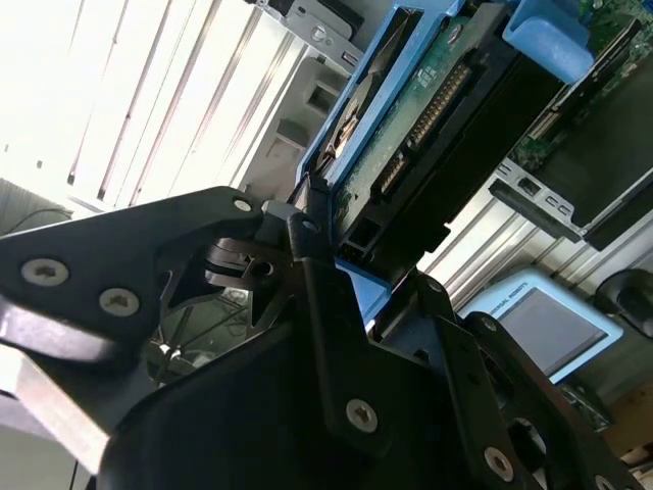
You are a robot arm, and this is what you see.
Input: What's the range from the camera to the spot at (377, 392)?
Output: Around 7.1 centimetres
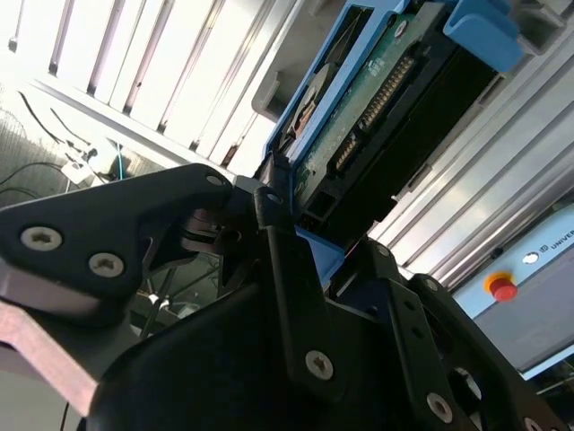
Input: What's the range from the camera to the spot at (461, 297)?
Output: Around 47.4 centimetres
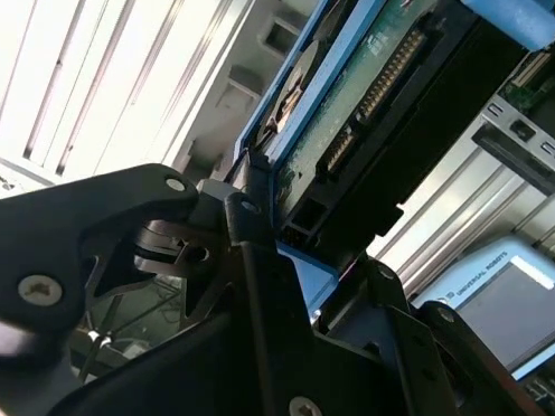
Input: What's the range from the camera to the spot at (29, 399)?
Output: Around 6.0 centimetres
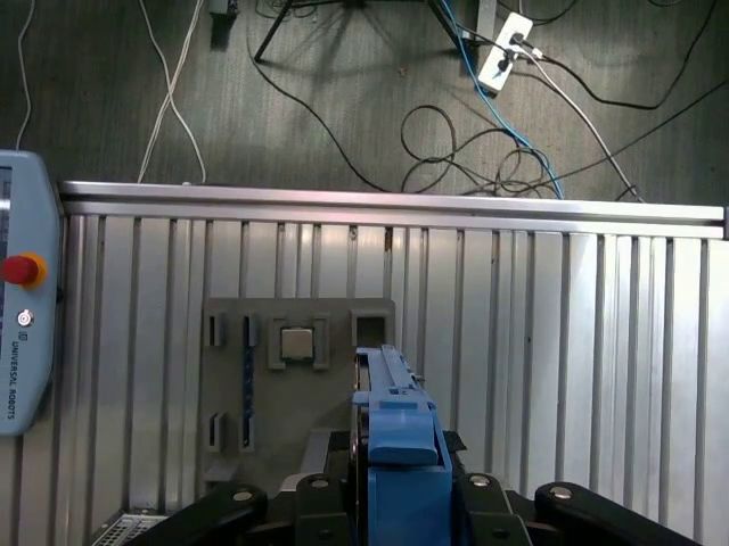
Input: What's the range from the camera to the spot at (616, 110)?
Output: Around 137.4 centimetres
